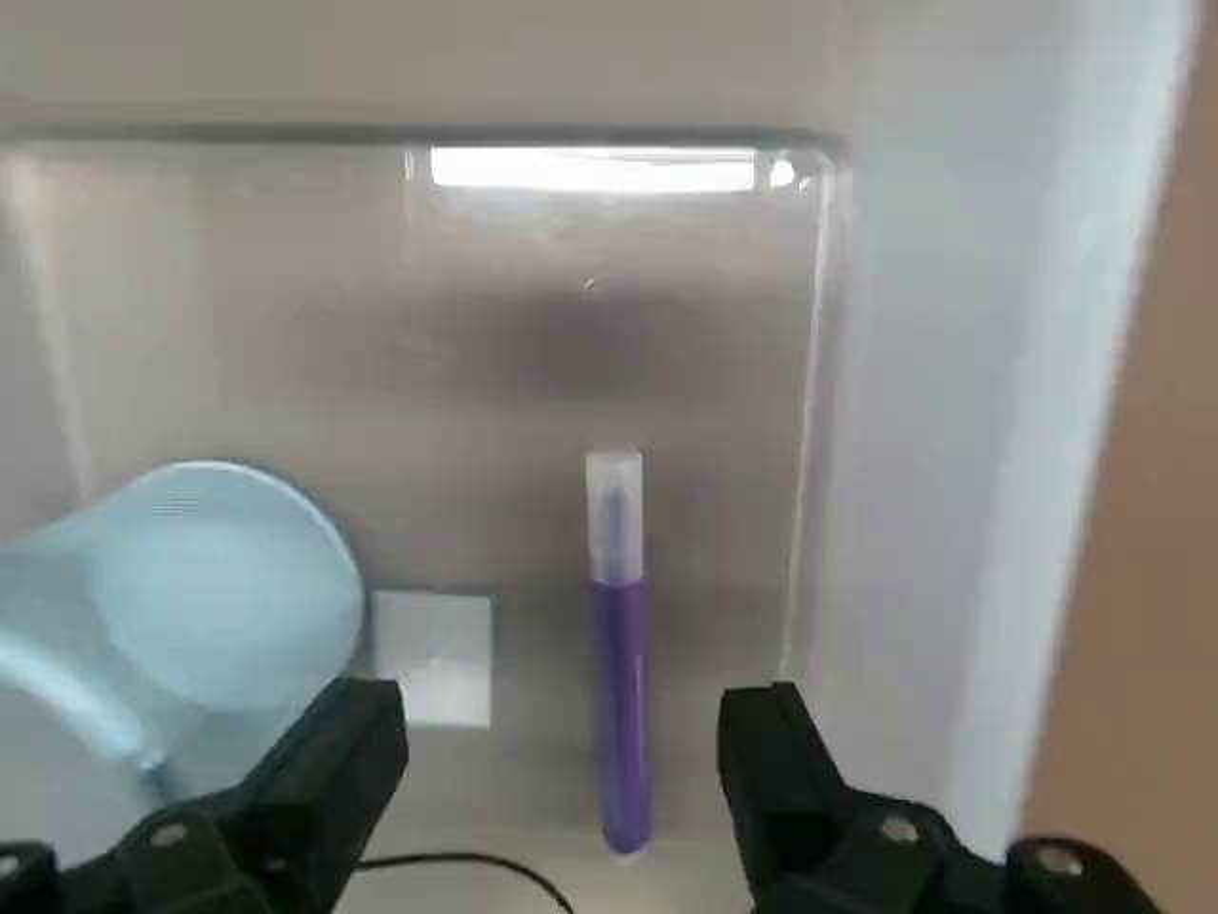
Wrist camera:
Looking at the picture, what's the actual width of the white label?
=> 4 cm
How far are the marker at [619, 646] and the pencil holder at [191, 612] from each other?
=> 13 cm
